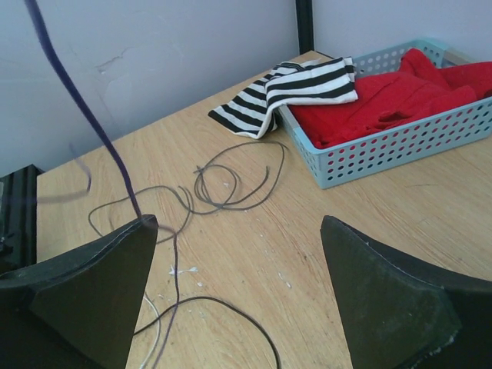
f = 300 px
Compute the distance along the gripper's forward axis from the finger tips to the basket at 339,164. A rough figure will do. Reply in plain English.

The forward distance from the fingertips along the gripper's pointing direction to the basket at 339,164 is 8 inches.

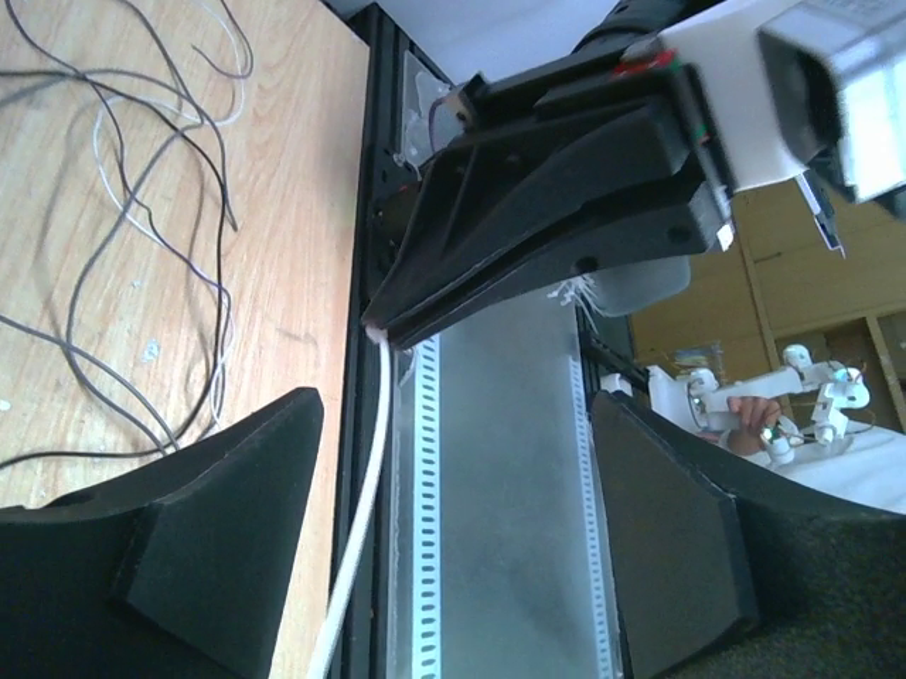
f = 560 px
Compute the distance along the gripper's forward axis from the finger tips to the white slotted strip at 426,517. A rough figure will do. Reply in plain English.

The forward distance from the fingertips along the gripper's pointing direction to the white slotted strip at 426,517 is 5 inches.

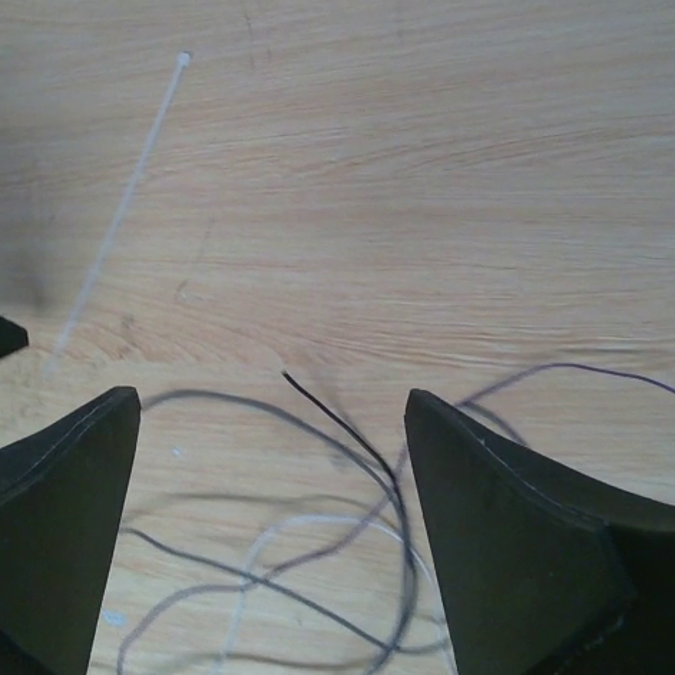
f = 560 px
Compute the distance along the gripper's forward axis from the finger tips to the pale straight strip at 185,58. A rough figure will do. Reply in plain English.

The forward distance from the fingertips along the gripper's pointing direction to the pale straight strip at 185,58 is 13 inches.

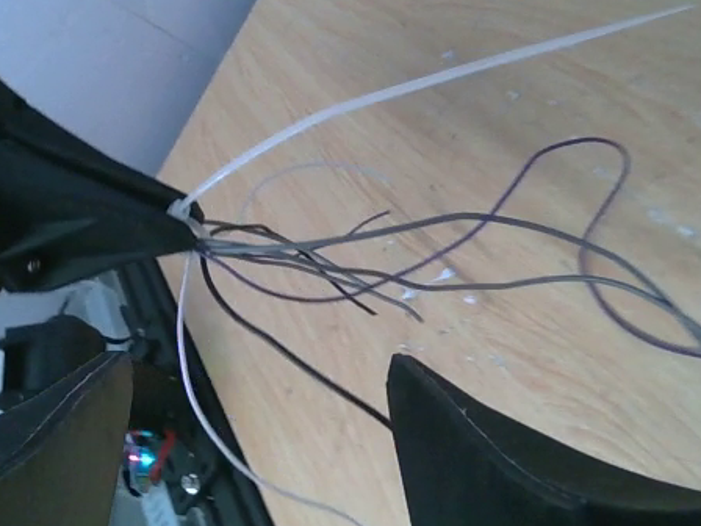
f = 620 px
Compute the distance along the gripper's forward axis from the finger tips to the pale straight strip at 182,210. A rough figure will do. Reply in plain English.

The forward distance from the fingertips along the gripper's pointing direction to the pale straight strip at 182,210 is 4 inches.

